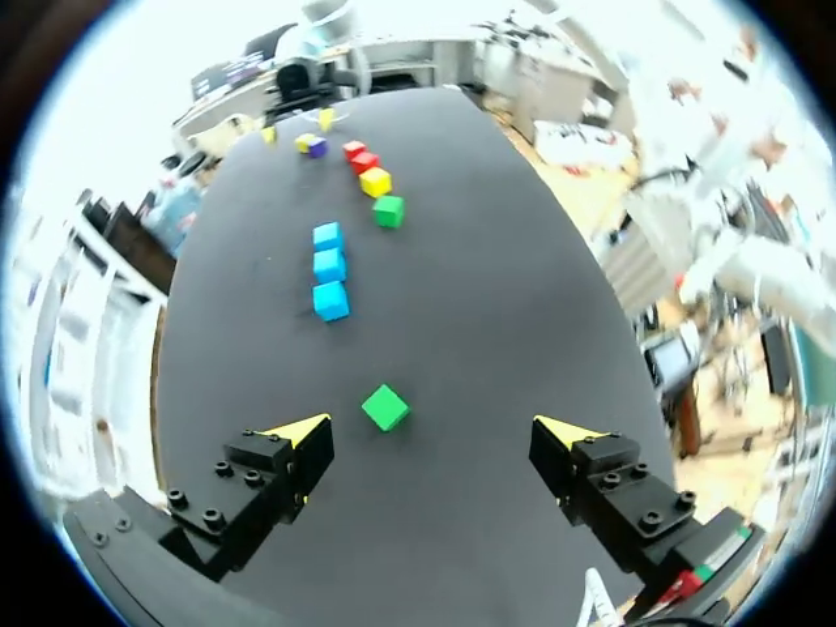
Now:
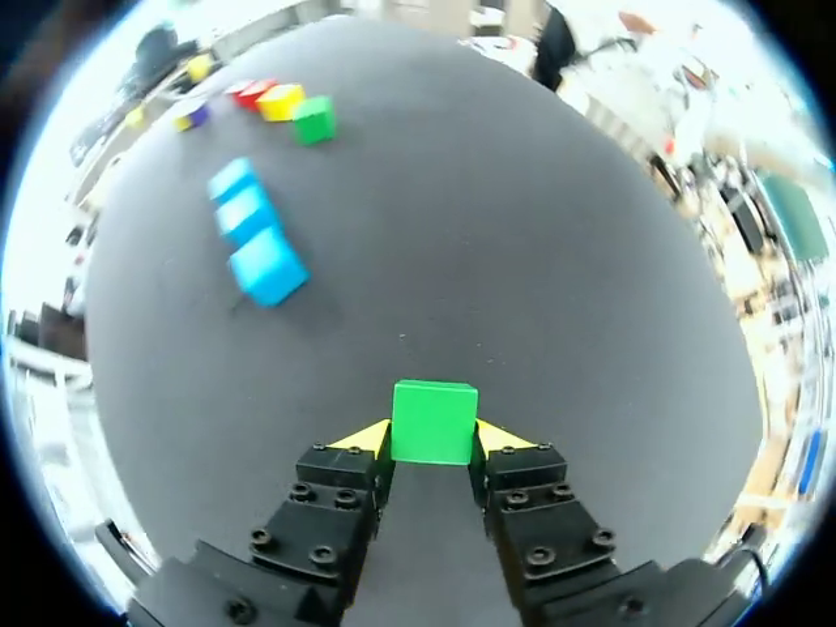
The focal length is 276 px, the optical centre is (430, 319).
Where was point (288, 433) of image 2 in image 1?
[304, 387]
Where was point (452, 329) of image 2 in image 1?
[409, 372]
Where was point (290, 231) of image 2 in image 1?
[350, 281]
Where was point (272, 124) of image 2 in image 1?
[363, 194]
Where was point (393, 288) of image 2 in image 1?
[390, 338]
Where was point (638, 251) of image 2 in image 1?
[565, 369]
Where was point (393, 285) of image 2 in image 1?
[390, 337]
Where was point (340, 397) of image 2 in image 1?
[339, 381]
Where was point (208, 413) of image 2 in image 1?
[262, 359]
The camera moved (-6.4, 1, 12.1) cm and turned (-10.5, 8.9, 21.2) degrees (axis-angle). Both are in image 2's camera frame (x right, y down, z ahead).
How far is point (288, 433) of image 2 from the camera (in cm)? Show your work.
In image 1: (304, 387)
Lens distortion: too large to triangulate
Depth by eye ≈ 13.8 cm
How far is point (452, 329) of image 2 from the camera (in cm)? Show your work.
In image 1: (409, 372)
Lens distortion: small
With the camera's turn undone = (409, 372) rotated by (10.5, -8.9, -21.2) degrees = (378, 334)
Disparity in x = 378 − 452 = -74 px
Pixels from centre = 378 − 430 = -52 px
Depth = (focal length × move right − pixels from centre × move ahead) ÷ disparity = (276 × (-6.4) − (-52) × 12.1) ÷ (-74) = (-1766.4 − (-629.2)) ÷ (-74) = -1137.2 ÷ (-74) = 15.4 cm
